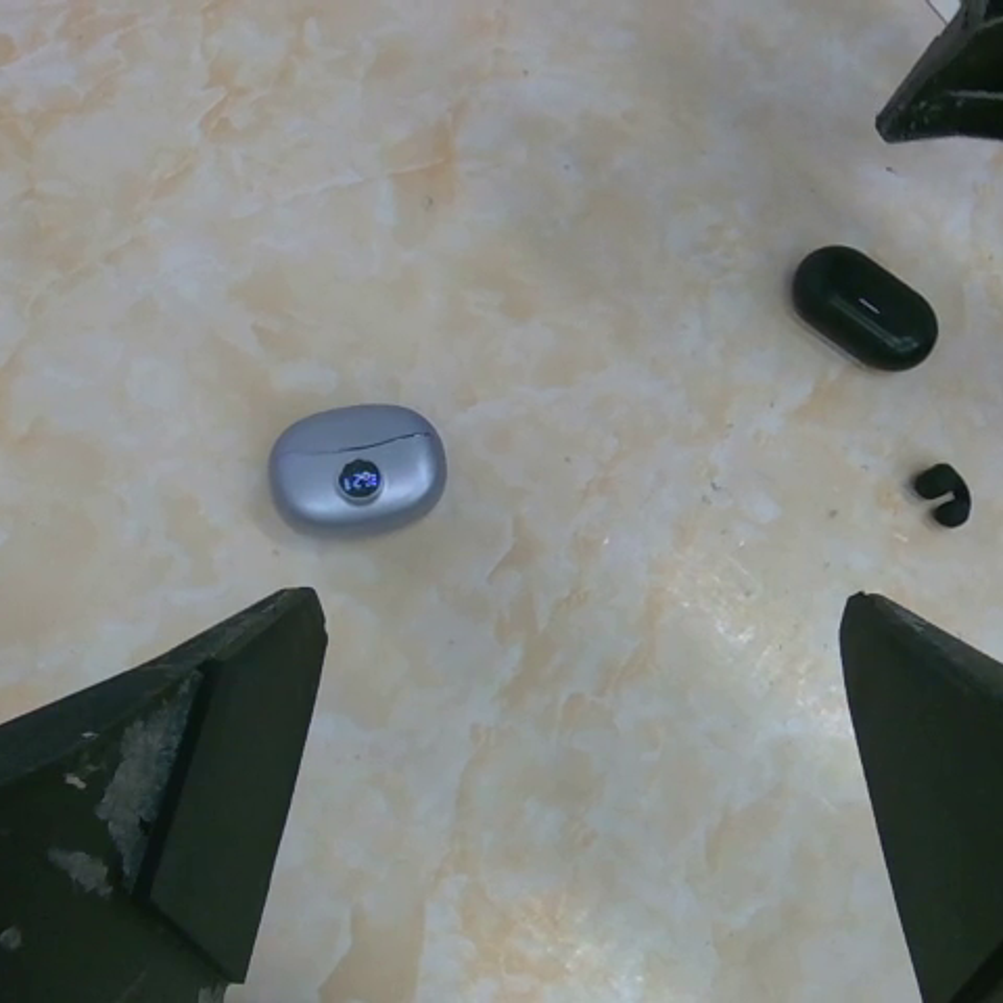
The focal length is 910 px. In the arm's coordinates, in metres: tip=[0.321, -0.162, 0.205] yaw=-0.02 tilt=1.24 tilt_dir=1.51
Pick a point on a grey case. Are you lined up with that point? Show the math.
Grey case: pixel (372, 437)
Going straight down, the gripper lands at: (514, 741)
Error right in the image ~ -0.055 m
Error up in the image ~ 0.102 m
Image right, in the arm's axes = (cos(yaw), sin(yaw)) = (cos(-0.02), sin(-0.02)) = (1.000, -0.020)
Image up, in the arm's axes = (-sin(yaw), cos(yaw)) = (0.020, 1.000)
Move = error right * image right + error up * image up = -0.055 * (1.000, -0.020) + 0.102 * (0.020, 1.000) = (-0.053, 0.103) m
Target = tip + move = (0.321, -0.162) + (-0.053, 0.103) = (0.268, -0.059) m
Length of the move = sqrt((-0.053)**2 + 0.103**2) = 0.116 m
Lined up (within 0.02 m)? 0.116 >= 0.02, so no
